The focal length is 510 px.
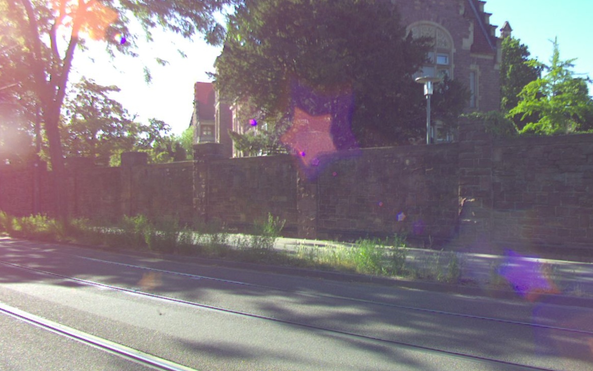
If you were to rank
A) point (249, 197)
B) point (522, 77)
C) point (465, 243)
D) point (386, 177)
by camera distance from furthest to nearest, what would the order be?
point (522, 77), point (249, 197), point (386, 177), point (465, 243)

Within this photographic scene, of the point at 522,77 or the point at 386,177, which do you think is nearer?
the point at 386,177

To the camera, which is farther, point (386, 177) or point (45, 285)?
point (386, 177)

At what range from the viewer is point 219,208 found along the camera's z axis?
16204 millimetres

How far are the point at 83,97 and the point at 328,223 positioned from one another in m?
40.1

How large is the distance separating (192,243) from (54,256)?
397cm

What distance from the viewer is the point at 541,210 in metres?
9.27

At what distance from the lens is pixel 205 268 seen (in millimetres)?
10312

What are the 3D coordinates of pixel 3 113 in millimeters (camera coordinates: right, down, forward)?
(-20944, -5097, 38973)

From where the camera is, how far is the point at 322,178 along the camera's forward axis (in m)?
13.2

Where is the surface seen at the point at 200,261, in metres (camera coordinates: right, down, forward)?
(-1.95, 1.52, 10.74)

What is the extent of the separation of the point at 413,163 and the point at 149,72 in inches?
520

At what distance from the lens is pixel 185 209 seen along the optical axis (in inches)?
691

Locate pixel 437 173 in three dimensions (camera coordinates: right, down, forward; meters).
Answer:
(3.10, -0.26, 10.77)

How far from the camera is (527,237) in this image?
30.8 ft

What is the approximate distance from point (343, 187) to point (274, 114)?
11.0 m

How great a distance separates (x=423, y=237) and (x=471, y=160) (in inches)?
79.1

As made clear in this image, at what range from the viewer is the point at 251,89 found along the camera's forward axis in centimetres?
2095

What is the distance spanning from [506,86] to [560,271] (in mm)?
64959

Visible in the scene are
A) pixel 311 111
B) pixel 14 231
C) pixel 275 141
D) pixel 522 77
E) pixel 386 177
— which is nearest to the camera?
pixel 386 177

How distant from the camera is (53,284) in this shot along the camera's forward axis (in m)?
9.01

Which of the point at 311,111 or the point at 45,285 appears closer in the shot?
the point at 45,285

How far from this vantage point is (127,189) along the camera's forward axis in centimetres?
1998
